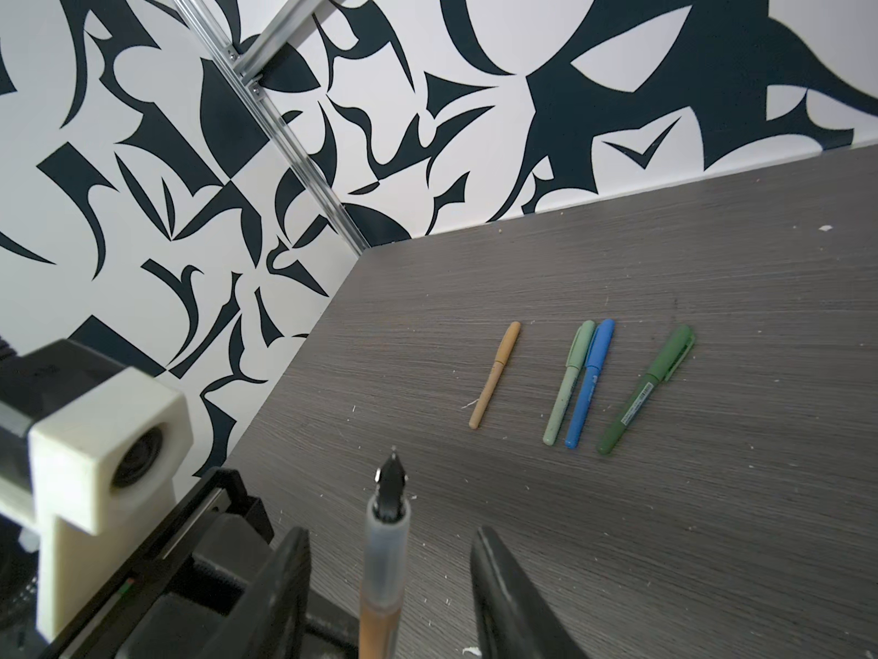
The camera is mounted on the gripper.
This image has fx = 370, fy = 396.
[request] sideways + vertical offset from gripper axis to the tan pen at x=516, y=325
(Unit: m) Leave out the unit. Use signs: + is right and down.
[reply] (0.158, 0.109)
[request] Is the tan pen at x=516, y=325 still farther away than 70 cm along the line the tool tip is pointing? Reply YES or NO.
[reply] NO
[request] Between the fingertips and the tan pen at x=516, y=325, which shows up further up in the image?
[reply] the tan pen at x=516, y=325
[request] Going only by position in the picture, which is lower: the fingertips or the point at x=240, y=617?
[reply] the point at x=240, y=617
